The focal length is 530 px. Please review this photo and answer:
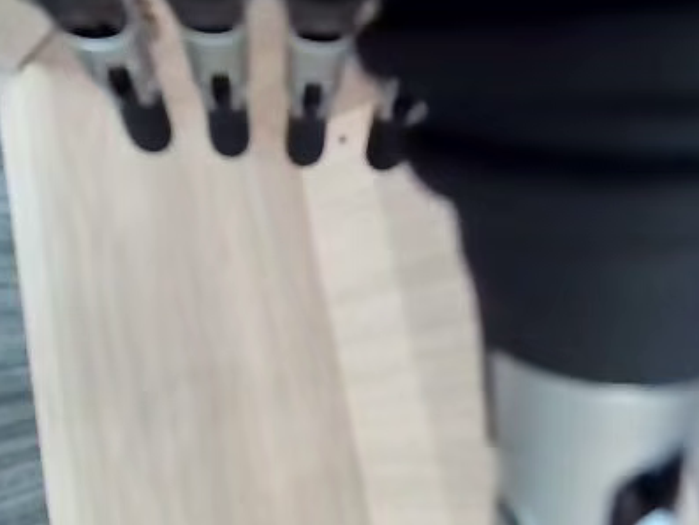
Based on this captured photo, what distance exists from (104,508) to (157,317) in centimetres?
16.2

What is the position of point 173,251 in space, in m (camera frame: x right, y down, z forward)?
(-0.175, -0.012, 0.511)

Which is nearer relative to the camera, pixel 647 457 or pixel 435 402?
pixel 647 457

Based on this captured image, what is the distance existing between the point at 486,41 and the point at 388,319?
1.971 feet

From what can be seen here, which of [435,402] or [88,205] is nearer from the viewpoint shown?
[88,205]

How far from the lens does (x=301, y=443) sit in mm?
592

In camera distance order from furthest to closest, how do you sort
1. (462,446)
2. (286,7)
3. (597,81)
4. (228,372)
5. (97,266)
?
(462,446)
(228,372)
(97,266)
(286,7)
(597,81)

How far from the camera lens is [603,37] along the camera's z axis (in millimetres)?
42

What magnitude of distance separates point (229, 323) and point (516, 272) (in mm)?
520

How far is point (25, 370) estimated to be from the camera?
17.37 inches

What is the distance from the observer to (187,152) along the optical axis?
553 mm

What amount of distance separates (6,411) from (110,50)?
16.97 inches

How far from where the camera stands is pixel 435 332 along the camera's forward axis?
609mm

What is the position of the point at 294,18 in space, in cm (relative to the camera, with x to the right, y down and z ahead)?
(-1.1, -4.6, 10.0)

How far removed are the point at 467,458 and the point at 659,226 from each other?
0.597 m

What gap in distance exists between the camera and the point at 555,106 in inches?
1.78

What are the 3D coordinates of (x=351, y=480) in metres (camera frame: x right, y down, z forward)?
(0.000, 0.262, 0.645)

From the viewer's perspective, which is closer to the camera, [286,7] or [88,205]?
[286,7]

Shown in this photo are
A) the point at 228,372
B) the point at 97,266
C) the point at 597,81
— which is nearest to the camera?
the point at 597,81

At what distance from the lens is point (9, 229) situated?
457 mm

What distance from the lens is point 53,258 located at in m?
0.422

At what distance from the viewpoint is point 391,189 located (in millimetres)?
636

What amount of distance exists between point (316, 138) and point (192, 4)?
6.0 cm
